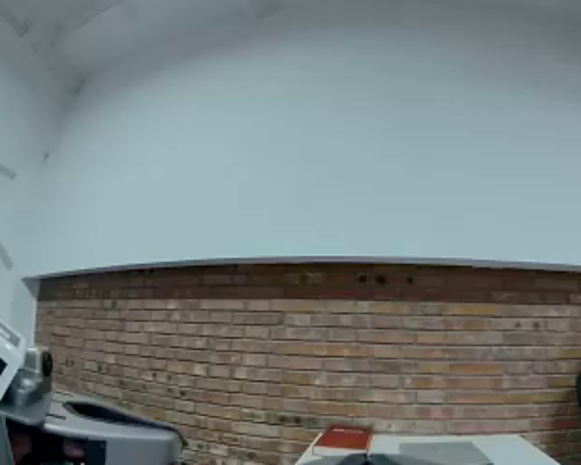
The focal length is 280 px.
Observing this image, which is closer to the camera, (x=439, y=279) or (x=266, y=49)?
(x=439, y=279)

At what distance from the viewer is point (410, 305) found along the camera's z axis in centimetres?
96.4

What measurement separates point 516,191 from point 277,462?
142.3 centimetres

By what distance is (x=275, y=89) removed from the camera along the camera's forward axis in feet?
4.498

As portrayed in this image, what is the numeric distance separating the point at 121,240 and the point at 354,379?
1246 millimetres

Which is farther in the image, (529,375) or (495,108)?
(495,108)

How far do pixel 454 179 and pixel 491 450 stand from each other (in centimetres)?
97.5

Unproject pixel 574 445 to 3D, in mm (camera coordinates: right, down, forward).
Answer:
(1052, 773, 522)

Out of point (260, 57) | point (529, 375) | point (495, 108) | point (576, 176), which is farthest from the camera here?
point (260, 57)

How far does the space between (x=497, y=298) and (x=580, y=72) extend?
4.383ft

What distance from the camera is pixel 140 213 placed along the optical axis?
1.385 m

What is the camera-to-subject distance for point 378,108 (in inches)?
45.84

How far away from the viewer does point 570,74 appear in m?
0.978

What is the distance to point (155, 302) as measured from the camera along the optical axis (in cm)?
136.0

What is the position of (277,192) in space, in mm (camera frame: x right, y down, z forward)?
(-52, -153, 1159)

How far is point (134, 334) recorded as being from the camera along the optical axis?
134.7 cm

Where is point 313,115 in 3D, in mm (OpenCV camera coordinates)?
(80, -501, 1245)

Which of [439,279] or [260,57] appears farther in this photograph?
[260,57]

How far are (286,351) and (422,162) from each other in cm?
89.8

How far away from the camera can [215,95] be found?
149.0cm

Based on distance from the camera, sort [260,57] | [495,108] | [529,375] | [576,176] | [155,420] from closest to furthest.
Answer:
[529,375] < [576,176] < [495,108] < [155,420] < [260,57]

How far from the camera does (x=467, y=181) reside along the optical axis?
0.938m

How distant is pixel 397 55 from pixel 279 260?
1.102m
